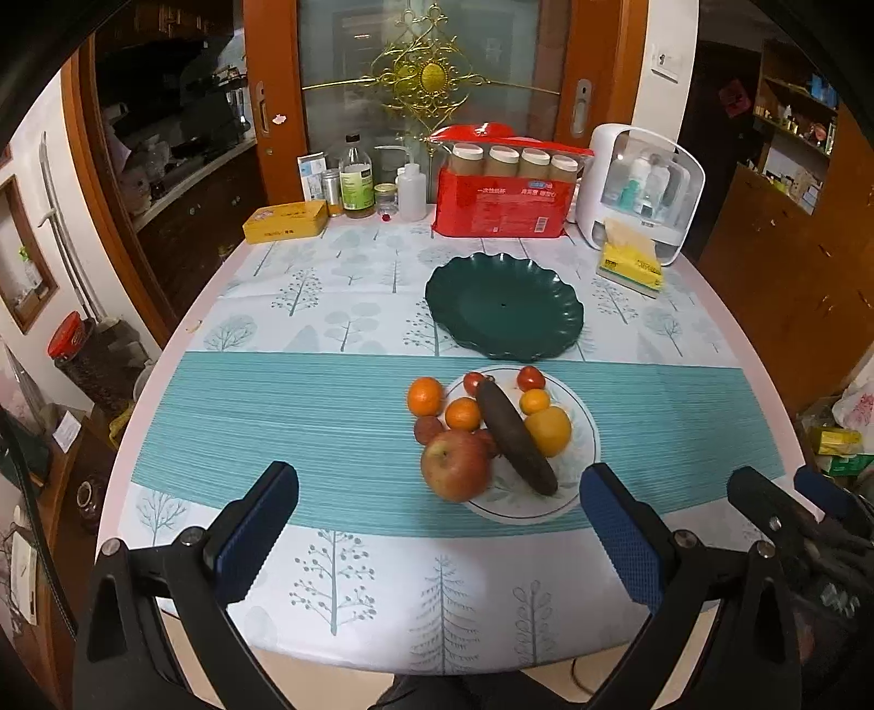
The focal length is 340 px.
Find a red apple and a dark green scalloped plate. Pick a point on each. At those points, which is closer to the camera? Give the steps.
Red apple: at (453, 462), depth ≈ 28.8 cm
Dark green scalloped plate: at (502, 306), depth ≈ 49.8 cm
Depths: 28.8 < 49.8
Answer: red apple
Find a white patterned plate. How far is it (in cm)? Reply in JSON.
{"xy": [508, 501], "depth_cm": 31.8}
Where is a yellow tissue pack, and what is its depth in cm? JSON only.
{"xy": [629, 262], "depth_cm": 53.7}
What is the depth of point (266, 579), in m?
0.25
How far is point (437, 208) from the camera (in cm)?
60.5
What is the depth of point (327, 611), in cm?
23.9
